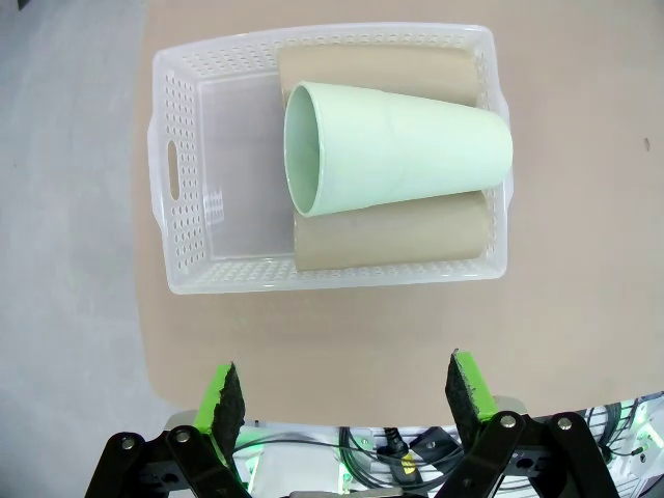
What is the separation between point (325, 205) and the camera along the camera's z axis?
222 mm

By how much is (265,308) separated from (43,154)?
1452 millimetres

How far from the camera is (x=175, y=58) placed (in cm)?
27.2

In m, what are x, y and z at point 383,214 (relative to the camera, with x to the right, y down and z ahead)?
(0.039, -0.030, 0.279)

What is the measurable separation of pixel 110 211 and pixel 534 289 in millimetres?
1348

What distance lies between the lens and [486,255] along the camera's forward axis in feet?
1.033

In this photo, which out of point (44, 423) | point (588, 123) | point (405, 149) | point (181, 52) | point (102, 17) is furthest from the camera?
point (44, 423)

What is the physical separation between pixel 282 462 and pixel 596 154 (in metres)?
0.607

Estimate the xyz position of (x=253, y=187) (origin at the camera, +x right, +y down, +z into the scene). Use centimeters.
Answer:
(-7.7, -6.6, 36.1)

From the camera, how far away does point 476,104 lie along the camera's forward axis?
285 millimetres

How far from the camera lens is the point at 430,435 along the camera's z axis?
1.841 feet

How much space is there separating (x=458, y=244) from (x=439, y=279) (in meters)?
0.037

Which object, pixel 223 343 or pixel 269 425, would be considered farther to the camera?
pixel 269 425

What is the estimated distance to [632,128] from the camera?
1.078 ft

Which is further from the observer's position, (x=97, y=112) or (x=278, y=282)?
(x=97, y=112)

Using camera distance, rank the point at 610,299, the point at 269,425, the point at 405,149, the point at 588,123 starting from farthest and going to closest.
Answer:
the point at 269,425, the point at 610,299, the point at 588,123, the point at 405,149

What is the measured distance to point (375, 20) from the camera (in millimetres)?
322

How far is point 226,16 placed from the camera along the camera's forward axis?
325 millimetres

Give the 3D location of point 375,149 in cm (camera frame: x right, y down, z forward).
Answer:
(2.5, -6.0, 21.1)

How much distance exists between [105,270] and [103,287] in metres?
0.073

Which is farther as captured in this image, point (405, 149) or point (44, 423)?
point (44, 423)

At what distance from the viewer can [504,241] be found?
295 mm

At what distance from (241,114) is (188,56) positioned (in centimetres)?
8.5
